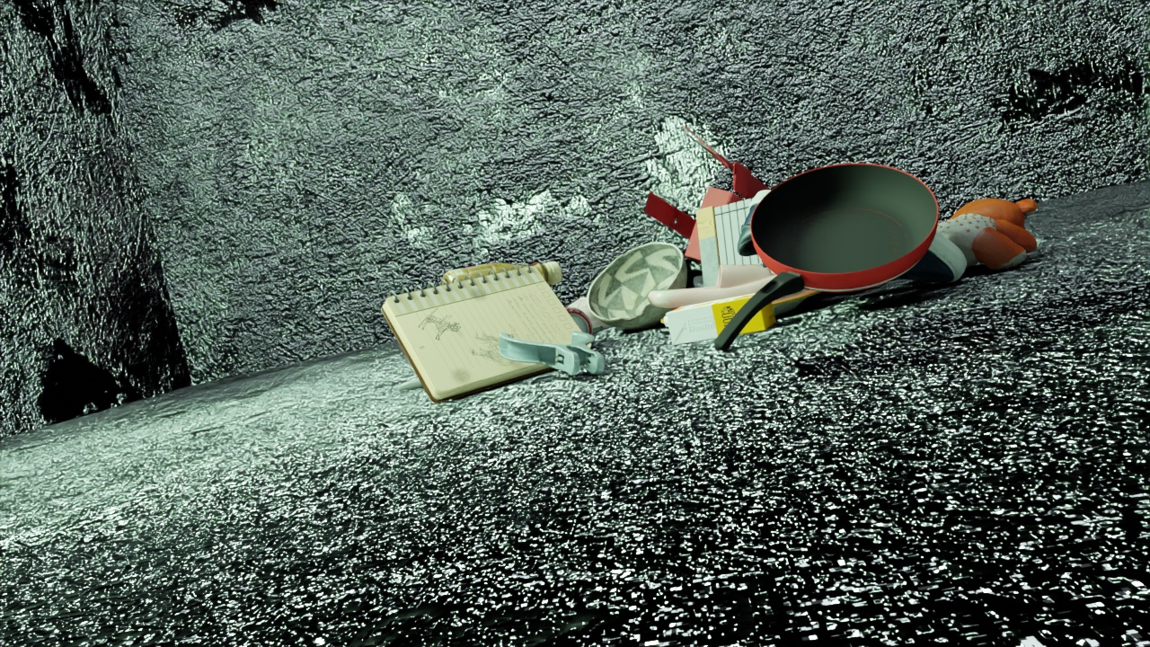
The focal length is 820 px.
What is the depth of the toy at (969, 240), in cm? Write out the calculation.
Edges: (902, 276), (1037, 245)
Actual size across the line of sight ≈ 18.6 cm
Size in pixels = √((1037 − 902)² + (276 − 245)²) = 139 px
Distance = focal length × actual size ÷ size in pixels = 820 × 18.6 ÷ 139 = 109.7 cm
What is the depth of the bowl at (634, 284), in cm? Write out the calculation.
Edges: (590, 285), (687, 284)
Actual size across the line of sight ≈ 16.0 cm
Size in pixels = √((687 − 590)² + (285 − 284)²) = 97 px
Distance = focal length × actual size ÷ size in pixels = 820 × 16.0 ÷ 97 = 135.3 cm
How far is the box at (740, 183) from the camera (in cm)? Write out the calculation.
Edges: (689, 126), (689, 257)
Actual size across the line of sight ≈ 23.7 cm
Size in pixels = 257 − 126 = 131 px
Distance = focal length × actual size ÷ size in pixels = 820 × 23.7 ÷ 131 = 148.4 cm
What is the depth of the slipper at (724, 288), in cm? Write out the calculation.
Edges: (647, 297), (774, 273)
Actual size across the line of sight ≈ 18.5 cm
Size in pixels = √((774 − 647)² + (297 − 273)²) = 129 px
Distance = focal length × actual size ÷ size in pixels = 820 × 18.5 ÷ 129 = 117.6 cm
